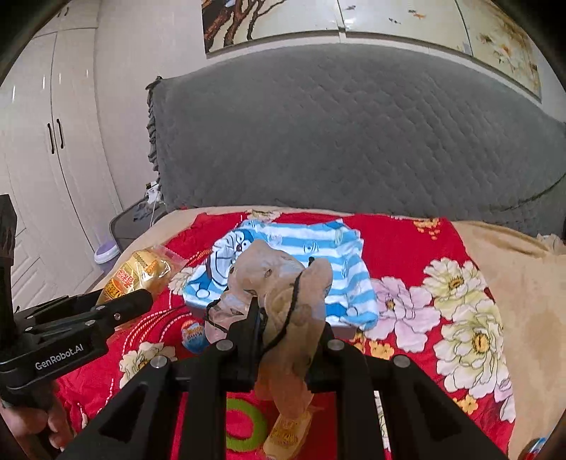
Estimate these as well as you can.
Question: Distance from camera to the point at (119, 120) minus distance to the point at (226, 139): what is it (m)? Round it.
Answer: approx. 0.28 m

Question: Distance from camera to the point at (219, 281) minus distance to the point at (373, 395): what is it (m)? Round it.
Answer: approx. 0.39 m

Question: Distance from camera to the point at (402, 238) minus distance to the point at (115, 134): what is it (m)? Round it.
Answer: approx. -0.56 m

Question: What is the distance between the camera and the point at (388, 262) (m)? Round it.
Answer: approx. 0.42 m

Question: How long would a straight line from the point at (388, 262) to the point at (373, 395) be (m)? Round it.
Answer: approx. 0.42 m

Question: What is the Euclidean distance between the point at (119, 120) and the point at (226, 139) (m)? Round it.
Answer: approx. 1.05 m

